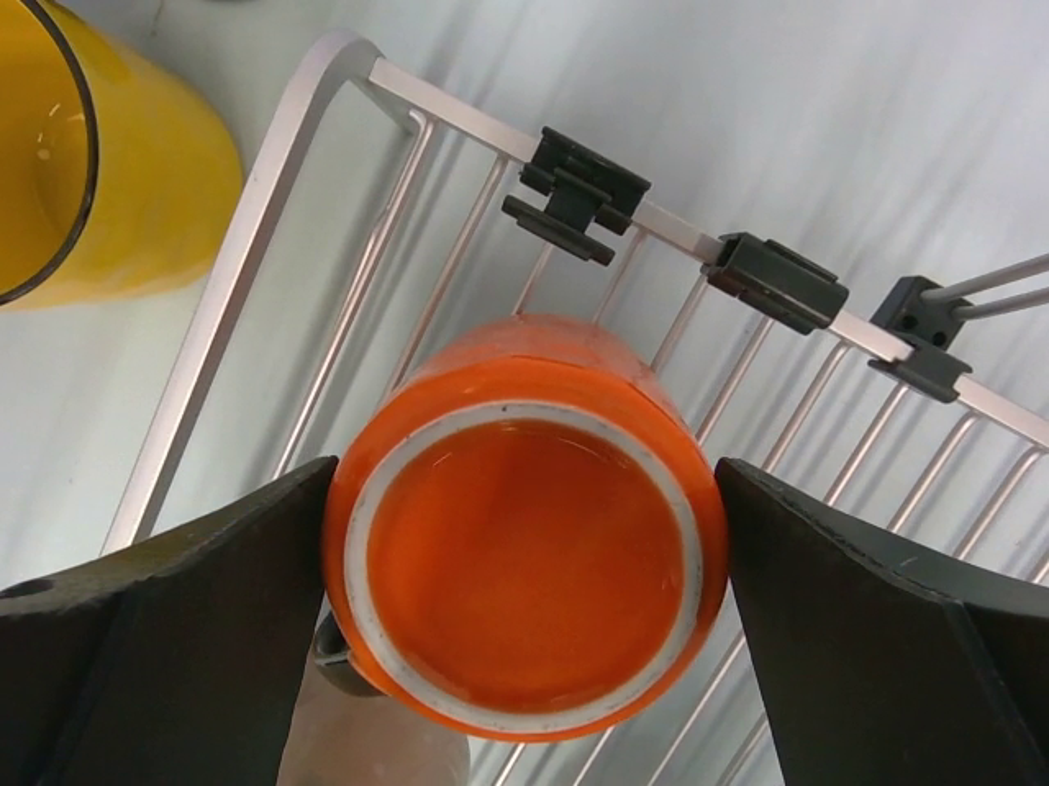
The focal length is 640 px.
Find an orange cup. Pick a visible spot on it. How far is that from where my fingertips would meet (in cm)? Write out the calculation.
Where the fingertips would meet: pixel (526, 469), depth: about 14.9 cm
Orange cup: pixel (526, 547), depth: about 12.5 cm
Forward = object depth - fingertip depth = 12.5 - 14.9 = -2.4 cm
Right of the fingertips: about 0.0 cm
Down from the fingertips: about 1.3 cm
Straight-line distance = sqrt(forward^2 + right^2 + down^2) = sqrt((-2.4)^2 + 0.0^2 + 1.3^2) = 2.7 cm
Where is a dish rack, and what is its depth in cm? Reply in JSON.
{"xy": [340, 58], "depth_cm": 14.7}
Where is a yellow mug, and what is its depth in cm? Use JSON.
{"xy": [118, 162], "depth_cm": 16.2}
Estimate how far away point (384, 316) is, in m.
0.243
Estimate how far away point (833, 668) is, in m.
0.092
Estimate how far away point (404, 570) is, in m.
0.127
